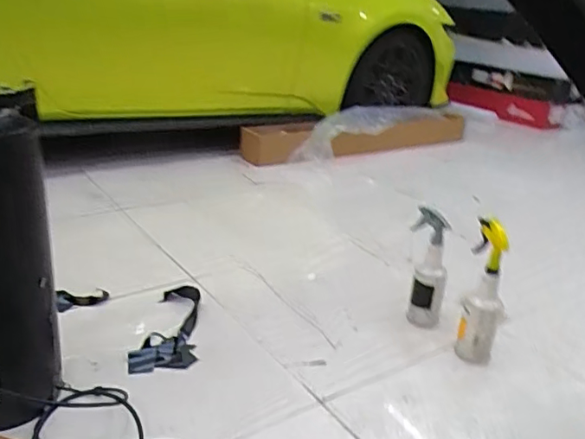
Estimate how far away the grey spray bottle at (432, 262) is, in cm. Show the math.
Opposite edges: (432, 208), (421, 327)
Actual size ≈ 31.8 cm
Size in pixels = √((432 − 421)² + (327 − 208)²) = 120 px
Focal length ≈ 550 px
Depth = focal length × actual size ÷ size in pixels = 550 × 31.8 ÷ 120 = 145.8 cm
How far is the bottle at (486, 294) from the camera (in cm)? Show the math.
Opposite edges: (496, 218), (472, 363)
Actual size ≈ 35.9 cm
Size in pixels = √((496 − 472)² + (363 − 218)²) = 147 px
Depth = focal length × actual size ÷ size in pixels = 550 × 35.9 ÷ 147 = 134.3 cm
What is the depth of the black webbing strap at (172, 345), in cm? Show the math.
Opposite edges: (178, 286), (178, 369)
Actual size ≈ 20.9 cm
Size in pixels = 369 − 286 = 83 px
Depth = focal length × actual size ÷ size in pixels = 550 × 20.9 ÷ 83 = 138.5 cm
